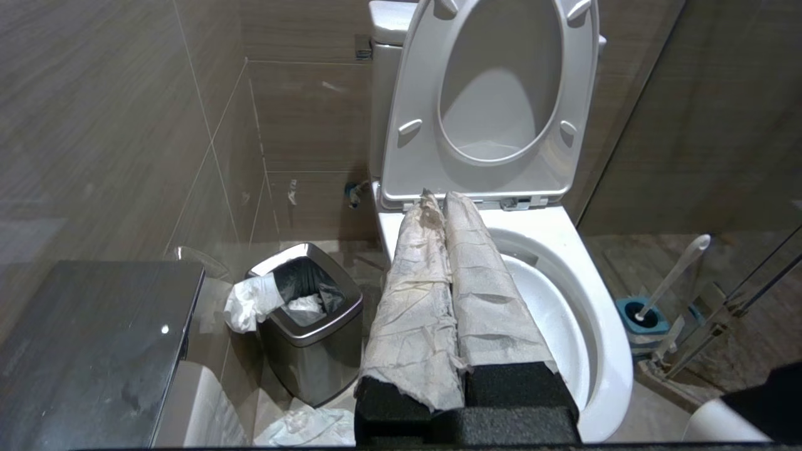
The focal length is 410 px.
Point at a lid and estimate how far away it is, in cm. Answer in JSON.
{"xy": [494, 85], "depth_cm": 73.7}
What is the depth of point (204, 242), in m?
0.63
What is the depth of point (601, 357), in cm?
61.8
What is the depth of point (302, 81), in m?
0.97
